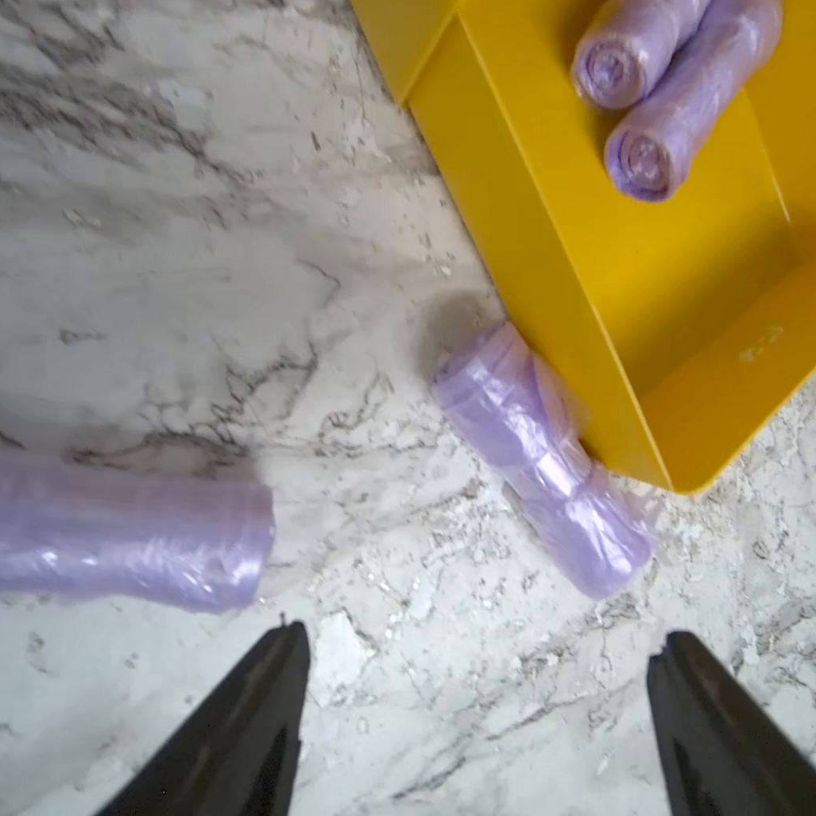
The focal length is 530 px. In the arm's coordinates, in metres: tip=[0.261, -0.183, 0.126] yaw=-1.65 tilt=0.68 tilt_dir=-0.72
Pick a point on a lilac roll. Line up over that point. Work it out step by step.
Lilac roll: pixel (649, 19)
Spot straight below the gripper: (342, 515)
Error right in the picture ≈ 0.103 m
Error up in the picture ≈ 0.173 m
Picture right, in the arm's axes = (cos(yaw), sin(yaw)) = (cos(-1.65), sin(-1.65)) = (-0.079, -0.997)
Picture up, in the arm's axes = (-sin(yaw), cos(yaw)) = (0.997, -0.079)
Move = error right * picture right + error up * picture up = 0.103 * (-0.079, -0.997) + 0.173 * (0.997, -0.079) = (0.164, -0.116) m
Target = tip + move = (0.261, -0.183) + (0.164, -0.116) = (0.425, -0.299) m
Length of the move = sqrt(0.164^2 + (-0.116)^2) = 0.201 m
Lined up before the move (within 0.02 m)? 0.201 >= 0.02, so no
